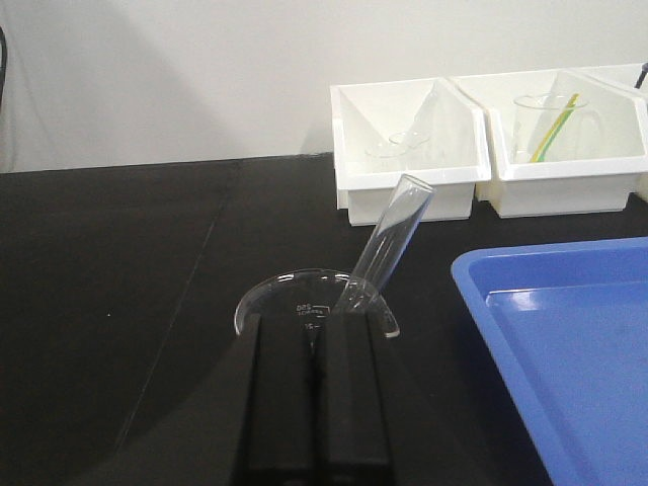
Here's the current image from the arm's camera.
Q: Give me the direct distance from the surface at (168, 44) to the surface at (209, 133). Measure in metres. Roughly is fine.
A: 0.14 m
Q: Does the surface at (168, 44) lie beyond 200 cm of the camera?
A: No
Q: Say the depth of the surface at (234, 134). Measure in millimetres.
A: 776 mm
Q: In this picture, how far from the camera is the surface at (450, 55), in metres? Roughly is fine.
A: 0.71 m
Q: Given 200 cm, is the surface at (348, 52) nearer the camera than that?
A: Yes
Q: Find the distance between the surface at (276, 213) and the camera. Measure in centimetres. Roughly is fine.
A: 59 cm
